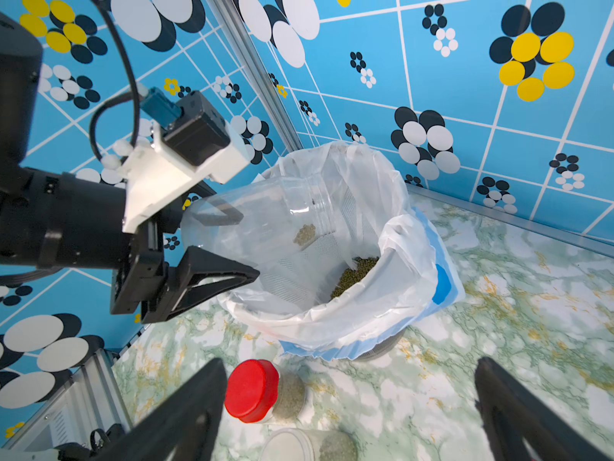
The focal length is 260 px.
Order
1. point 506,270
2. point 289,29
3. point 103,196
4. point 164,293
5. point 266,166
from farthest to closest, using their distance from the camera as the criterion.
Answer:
point 266,166 > point 289,29 > point 506,270 > point 164,293 > point 103,196

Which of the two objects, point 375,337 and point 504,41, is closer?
point 375,337

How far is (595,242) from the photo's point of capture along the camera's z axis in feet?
1.248

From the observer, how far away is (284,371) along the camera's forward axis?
1.487 feet

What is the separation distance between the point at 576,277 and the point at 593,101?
0.256 meters

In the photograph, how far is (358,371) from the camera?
421mm

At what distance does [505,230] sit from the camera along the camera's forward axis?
44.6 centimetres

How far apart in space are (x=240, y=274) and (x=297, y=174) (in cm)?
17.0

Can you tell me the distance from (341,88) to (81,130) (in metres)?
0.519

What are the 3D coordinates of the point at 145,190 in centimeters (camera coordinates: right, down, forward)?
(-11.1, -2.7, 19.9)

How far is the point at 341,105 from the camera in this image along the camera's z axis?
1.959 ft

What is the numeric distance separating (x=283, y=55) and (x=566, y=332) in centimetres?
73.5

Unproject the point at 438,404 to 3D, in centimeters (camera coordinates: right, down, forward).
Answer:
(19.4, 23.9, 35.7)

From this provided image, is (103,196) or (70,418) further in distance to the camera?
(70,418)

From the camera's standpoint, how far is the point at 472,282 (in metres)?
0.422

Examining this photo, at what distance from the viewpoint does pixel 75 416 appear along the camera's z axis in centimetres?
57.7

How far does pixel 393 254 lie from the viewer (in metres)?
0.224
